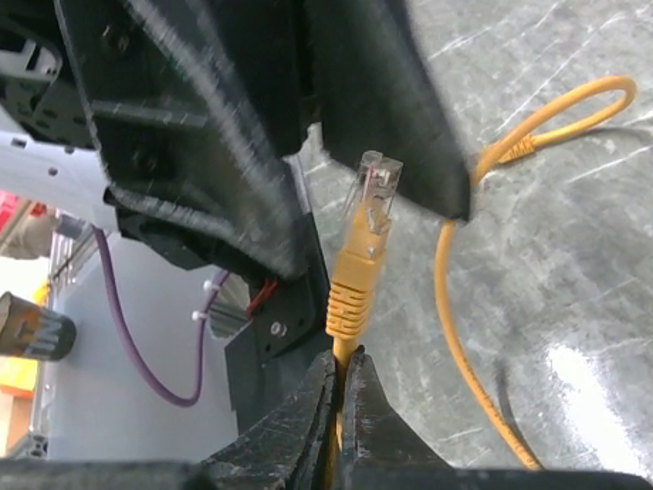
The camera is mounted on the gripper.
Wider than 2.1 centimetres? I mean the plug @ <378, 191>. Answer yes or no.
No

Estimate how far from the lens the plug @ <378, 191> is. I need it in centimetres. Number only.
12.1

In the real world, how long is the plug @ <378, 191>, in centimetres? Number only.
4.9

